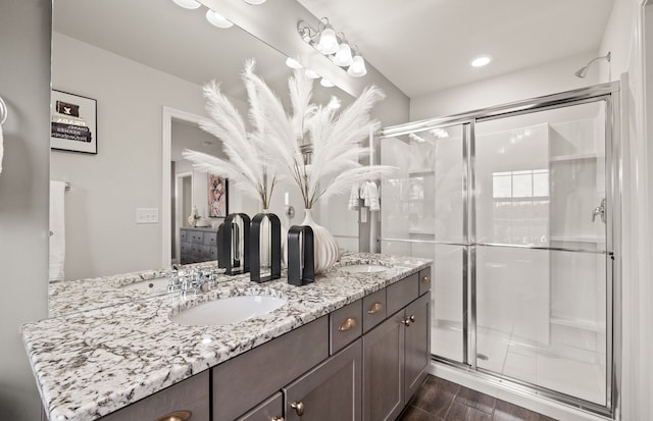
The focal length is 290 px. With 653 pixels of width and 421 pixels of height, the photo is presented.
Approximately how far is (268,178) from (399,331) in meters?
1.01

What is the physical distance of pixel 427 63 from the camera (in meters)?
2.48

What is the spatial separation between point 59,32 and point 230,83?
592 mm

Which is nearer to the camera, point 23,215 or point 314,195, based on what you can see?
point 23,215

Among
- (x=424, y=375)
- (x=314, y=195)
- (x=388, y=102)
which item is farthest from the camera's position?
(x=388, y=102)

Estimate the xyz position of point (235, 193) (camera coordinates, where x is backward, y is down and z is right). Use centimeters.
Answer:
(-138, -8, -44)

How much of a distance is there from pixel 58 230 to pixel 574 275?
9.61 feet

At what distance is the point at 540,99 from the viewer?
1853mm

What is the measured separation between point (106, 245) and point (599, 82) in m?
3.37

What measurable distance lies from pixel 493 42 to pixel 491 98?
690 millimetres

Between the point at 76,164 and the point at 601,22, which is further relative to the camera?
the point at 601,22

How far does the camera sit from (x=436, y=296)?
262cm

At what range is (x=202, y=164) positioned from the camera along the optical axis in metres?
1.24

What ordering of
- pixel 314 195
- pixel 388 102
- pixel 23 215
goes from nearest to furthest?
1. pixel 23 215
2. pixel 314 195
3. pixel 388 102

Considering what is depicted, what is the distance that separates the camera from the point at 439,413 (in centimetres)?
167

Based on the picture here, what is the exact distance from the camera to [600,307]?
1.85m

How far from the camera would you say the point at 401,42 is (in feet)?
7.11

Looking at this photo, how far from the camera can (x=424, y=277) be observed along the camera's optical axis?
70.8 inches

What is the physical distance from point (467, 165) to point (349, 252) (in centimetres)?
111

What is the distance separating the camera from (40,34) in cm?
86

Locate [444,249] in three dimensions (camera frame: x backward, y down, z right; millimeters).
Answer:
(-2521, 341, 1037)

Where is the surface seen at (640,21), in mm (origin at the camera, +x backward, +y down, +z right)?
(-1167, -769, 1278)

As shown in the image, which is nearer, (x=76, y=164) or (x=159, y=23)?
(x=76, y=164)
